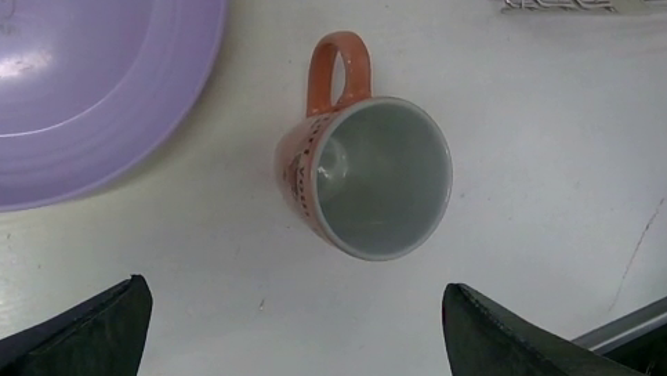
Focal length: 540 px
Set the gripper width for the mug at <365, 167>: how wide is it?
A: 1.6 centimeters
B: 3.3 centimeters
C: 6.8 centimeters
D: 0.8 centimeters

C

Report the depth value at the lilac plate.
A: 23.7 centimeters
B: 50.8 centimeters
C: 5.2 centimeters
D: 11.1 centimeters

A

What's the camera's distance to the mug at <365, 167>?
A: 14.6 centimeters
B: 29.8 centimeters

B

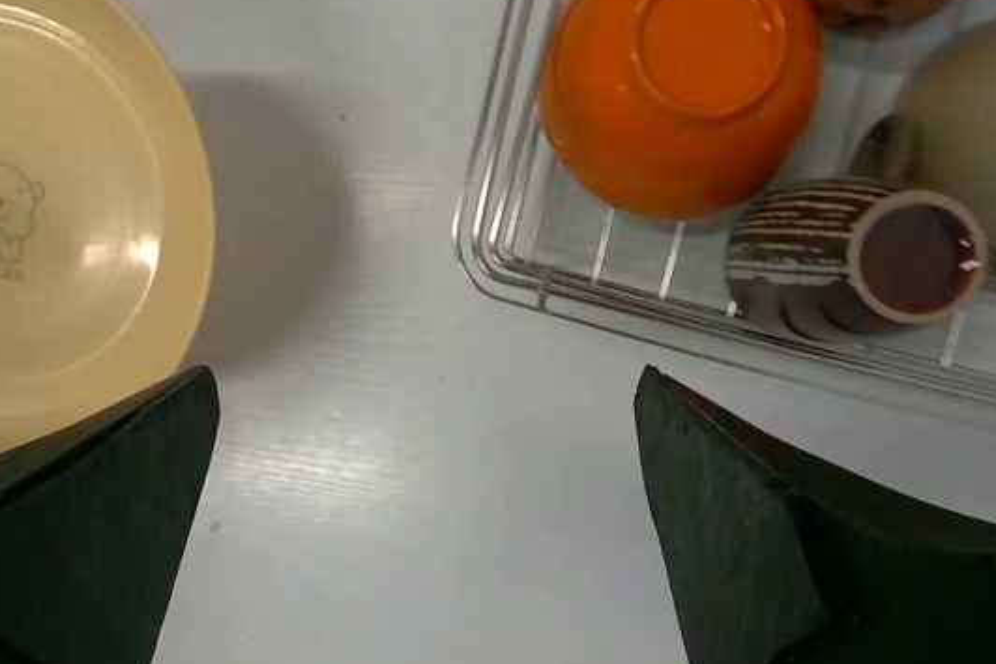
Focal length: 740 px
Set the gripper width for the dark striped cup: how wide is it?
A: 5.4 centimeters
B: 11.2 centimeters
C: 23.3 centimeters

A

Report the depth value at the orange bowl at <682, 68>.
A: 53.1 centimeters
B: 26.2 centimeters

B

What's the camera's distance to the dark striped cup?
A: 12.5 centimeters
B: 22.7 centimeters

B

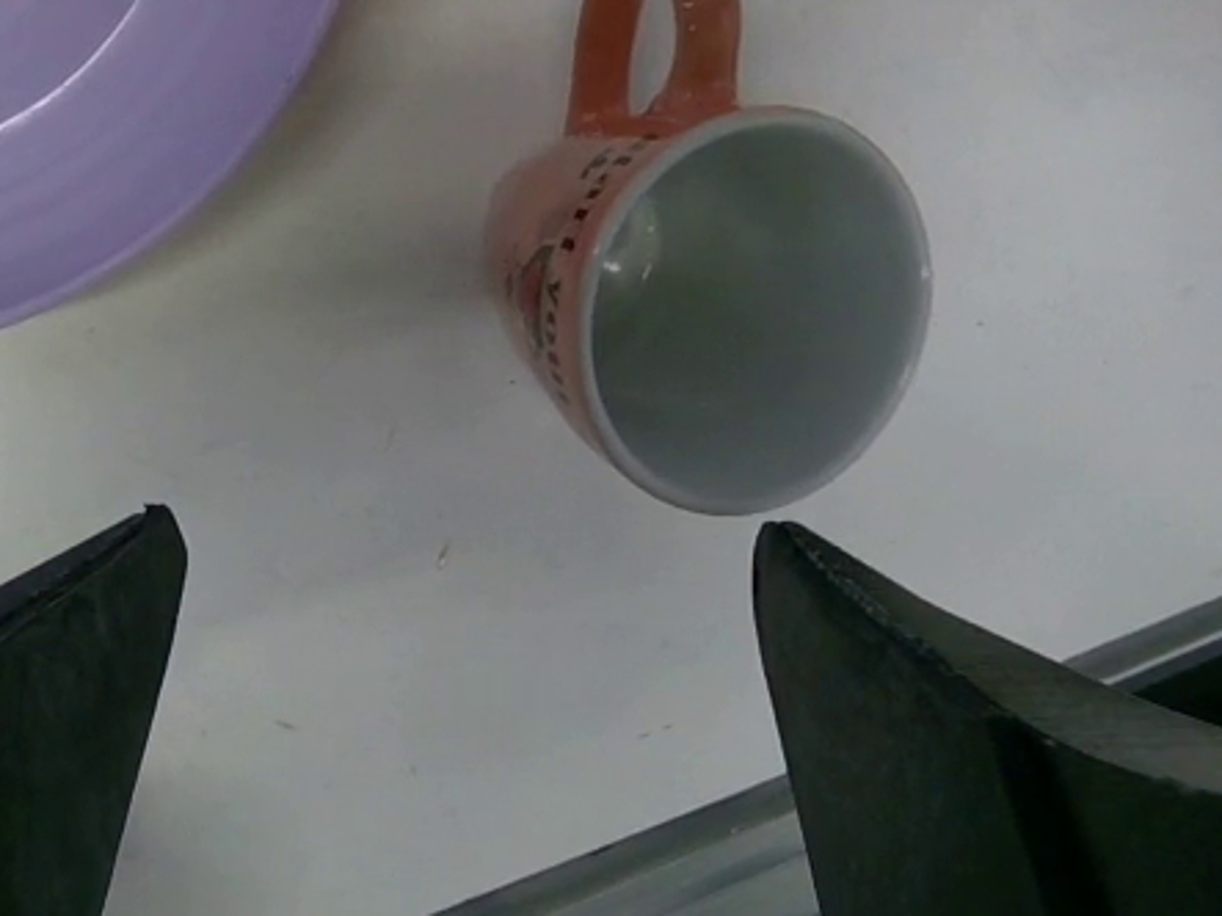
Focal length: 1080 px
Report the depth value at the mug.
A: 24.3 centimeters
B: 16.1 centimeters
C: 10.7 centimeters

A

